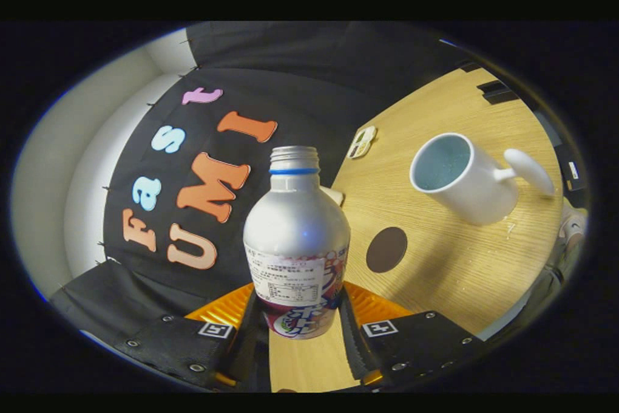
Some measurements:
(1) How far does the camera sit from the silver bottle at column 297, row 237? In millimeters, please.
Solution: 90 millimeters.
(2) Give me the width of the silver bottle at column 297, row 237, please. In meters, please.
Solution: 0.056 meters.
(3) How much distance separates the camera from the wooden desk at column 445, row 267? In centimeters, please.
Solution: 13.9 centimeters.
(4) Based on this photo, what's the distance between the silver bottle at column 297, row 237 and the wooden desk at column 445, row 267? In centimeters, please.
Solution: 15.8 centimeters.
